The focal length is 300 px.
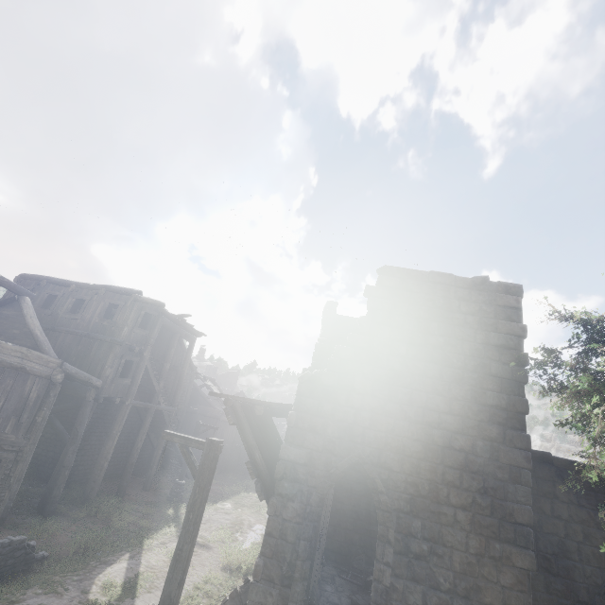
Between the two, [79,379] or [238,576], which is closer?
[238,576]

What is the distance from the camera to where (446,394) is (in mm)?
8148

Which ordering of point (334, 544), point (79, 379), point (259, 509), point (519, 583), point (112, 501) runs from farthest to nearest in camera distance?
point (259, 509) → point (112, 501) → point (79, 379) → point (334, 544) → point (519, 583)

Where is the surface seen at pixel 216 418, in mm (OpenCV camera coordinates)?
(-8042, 10886, 28438)

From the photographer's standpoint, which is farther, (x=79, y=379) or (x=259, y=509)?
(x=259, y=509)

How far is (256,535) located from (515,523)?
46.6 feet

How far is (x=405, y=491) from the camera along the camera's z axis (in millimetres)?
7414

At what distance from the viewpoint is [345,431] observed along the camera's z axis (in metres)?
8.01

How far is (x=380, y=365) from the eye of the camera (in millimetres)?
8570

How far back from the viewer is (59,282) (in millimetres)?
18328

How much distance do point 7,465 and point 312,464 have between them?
38.6 ft

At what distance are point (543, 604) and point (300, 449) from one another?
22.3ft

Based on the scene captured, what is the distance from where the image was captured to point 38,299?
18.1 metres

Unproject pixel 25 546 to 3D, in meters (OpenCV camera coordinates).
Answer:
(-8.23, 7.25, 8.98)

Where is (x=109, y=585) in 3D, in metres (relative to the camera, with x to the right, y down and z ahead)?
(-5.65, 8.27, 8.84)

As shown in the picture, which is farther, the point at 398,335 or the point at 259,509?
the point at 259,509

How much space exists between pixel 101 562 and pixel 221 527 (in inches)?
250

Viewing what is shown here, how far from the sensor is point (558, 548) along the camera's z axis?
301 inches

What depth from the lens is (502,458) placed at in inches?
293

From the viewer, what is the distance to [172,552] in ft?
39.4

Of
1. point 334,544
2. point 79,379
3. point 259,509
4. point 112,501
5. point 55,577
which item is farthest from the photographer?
point 259,509

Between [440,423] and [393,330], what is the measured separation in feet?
8.93

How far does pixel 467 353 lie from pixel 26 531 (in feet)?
54.5
